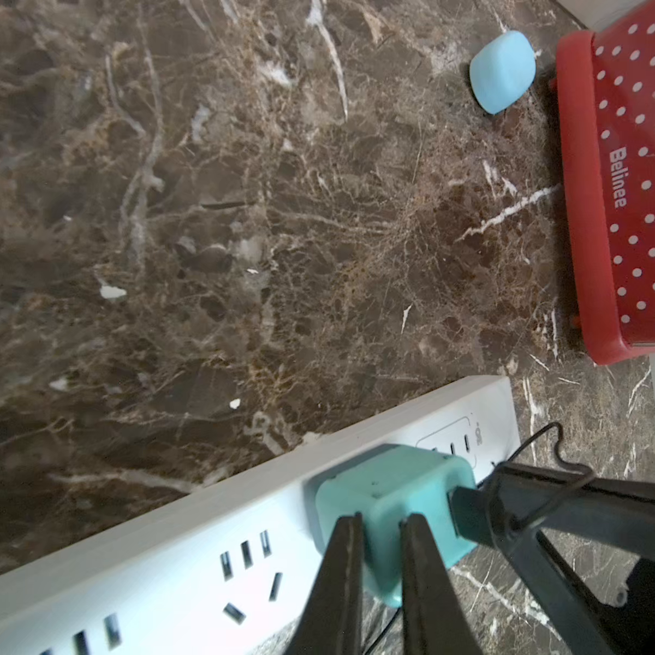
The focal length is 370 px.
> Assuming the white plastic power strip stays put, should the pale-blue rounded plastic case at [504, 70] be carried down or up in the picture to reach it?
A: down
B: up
A
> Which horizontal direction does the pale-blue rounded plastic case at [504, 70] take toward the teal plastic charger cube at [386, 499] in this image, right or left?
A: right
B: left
B
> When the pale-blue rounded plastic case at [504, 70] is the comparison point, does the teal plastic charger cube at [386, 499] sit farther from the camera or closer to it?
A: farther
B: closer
B
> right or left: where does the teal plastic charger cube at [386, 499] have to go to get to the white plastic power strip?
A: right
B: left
B
